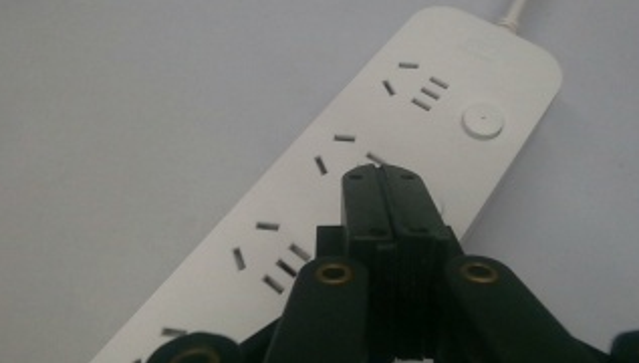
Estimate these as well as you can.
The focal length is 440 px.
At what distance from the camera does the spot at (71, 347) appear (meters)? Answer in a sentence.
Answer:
Along the camera's viewing axis, the spot at (71, 347) is 0.162 meters out.
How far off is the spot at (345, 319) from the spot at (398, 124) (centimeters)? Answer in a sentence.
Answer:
The real-world distance between the spot at (398, 124) and the spot at (345, 319) is approximately 11.1 centimeters.
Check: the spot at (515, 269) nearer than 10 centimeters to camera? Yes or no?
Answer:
no
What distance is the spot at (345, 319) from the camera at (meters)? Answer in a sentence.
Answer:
Relative to the camera, the spot at (345, 319) sits at a depth of 0.060 meters.
